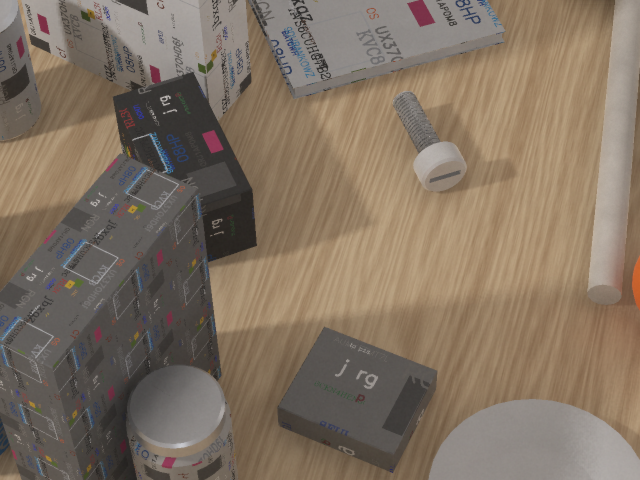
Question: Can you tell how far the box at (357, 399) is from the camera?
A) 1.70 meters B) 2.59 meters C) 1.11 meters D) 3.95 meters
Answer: C) 1.11 meters

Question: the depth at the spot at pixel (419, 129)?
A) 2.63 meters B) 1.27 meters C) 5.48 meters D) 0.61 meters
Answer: B) 1.27 meters

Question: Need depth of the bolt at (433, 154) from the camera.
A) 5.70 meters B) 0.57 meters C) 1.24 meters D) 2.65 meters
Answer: C) 1.24 meters

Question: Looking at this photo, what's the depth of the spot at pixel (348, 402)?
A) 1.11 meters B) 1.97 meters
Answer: A) 1.11 meters

